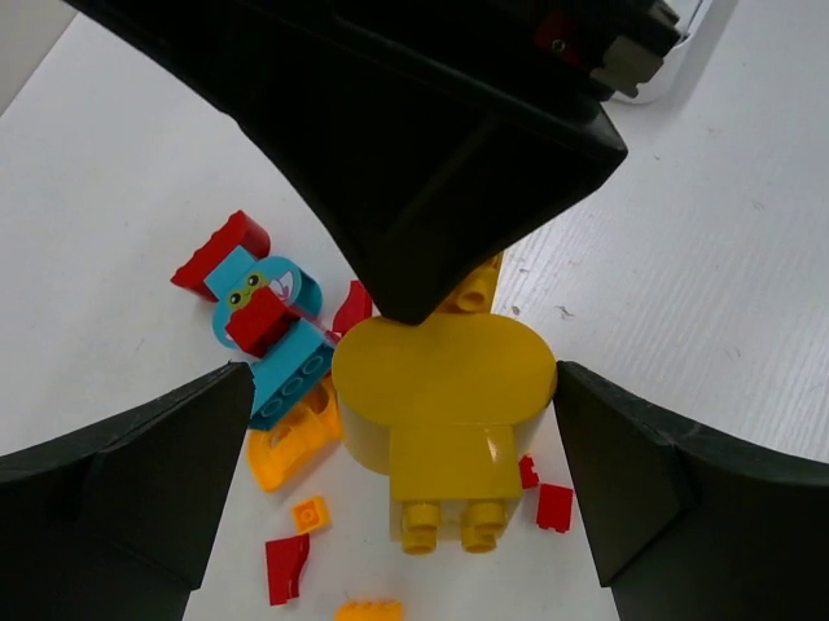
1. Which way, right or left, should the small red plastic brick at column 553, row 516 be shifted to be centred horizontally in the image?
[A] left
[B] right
A
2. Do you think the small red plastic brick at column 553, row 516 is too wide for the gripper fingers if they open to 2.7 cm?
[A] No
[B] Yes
A
